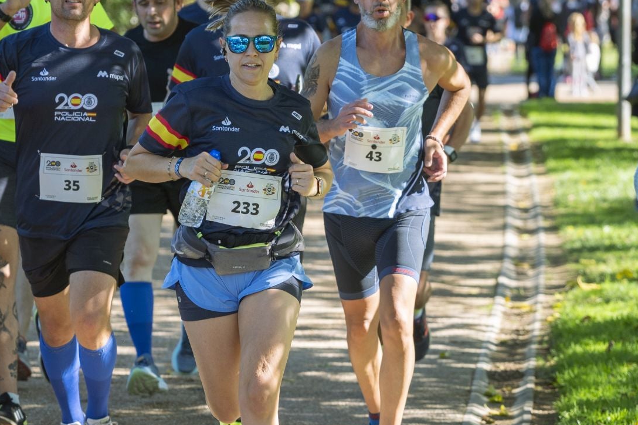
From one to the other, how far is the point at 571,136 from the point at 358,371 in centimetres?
3061

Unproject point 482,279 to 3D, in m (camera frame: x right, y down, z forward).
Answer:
(1.40, 0.57, 24.87)

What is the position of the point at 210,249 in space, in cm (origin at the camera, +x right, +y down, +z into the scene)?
(-42, 14, 1124)

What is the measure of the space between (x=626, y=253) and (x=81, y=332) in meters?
12.8

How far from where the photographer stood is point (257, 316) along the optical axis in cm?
1102

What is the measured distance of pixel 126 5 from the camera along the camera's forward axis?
67.4m

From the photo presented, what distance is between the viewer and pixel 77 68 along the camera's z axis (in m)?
13.2

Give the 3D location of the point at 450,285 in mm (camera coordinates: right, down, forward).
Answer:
(1105, 610, 24332)

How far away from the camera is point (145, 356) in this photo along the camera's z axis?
54.9 ft

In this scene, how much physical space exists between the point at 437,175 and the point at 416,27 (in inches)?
330

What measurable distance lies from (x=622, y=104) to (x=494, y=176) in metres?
4.96

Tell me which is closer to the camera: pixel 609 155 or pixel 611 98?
pixel 609 155

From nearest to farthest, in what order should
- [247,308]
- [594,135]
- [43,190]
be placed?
[247,308] < [43,190] < [594,135]

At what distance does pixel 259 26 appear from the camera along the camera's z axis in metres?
11.2

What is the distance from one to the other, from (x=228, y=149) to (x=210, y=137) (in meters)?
0.10

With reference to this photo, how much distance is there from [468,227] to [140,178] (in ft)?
62.1

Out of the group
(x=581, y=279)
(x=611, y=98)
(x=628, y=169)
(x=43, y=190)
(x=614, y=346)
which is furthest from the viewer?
(x=611, y=98)

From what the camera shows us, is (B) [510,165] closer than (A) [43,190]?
No

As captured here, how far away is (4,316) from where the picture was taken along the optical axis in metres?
14.9

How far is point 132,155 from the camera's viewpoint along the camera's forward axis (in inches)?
452

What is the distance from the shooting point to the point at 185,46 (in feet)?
49.9

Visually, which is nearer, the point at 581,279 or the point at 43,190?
the point at 43,190

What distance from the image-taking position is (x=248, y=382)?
35.6 ft
